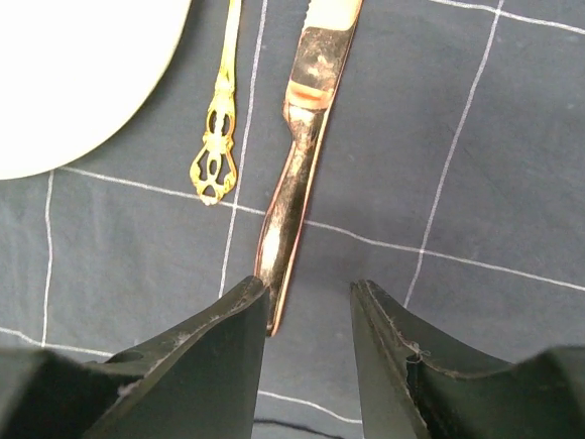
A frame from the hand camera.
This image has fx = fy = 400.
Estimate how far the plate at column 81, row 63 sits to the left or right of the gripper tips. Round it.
Left: 9 centimetres

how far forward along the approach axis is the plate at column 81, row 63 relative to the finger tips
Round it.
8 centimetres

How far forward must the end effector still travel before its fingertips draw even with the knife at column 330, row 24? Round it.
8 centimetres

